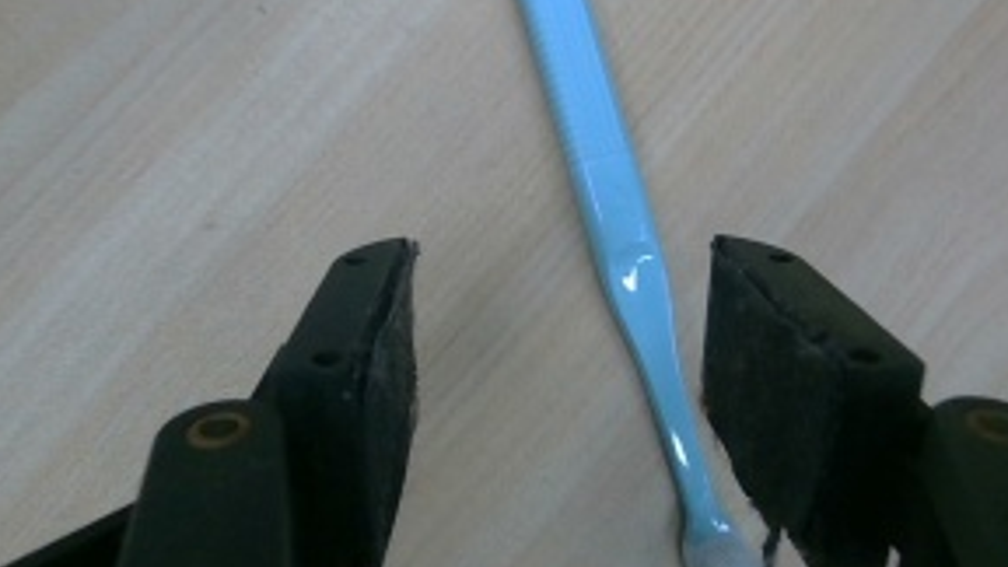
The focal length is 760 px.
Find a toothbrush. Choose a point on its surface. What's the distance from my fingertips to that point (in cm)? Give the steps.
Where the fingertips would meet: pixel (565, 292), depth ≈ 11.4 cm
Toothbrush: pixel (582, 85), depth ≈ 14.5 cm
Ahead = object depth - fingertip depth = 14.5 - 11.4 = 3.1 cm
Right of the fingertips ≈ 0.6 cm
Down from the fingertips ≈ -3.7 cm
Total distance = √(ahead² + right² + down²) = √(3.1² + 0.6² + (-3.7)²) = 4.9 cm
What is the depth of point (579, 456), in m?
0.15
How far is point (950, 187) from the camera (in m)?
0.15
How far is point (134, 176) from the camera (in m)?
0.14
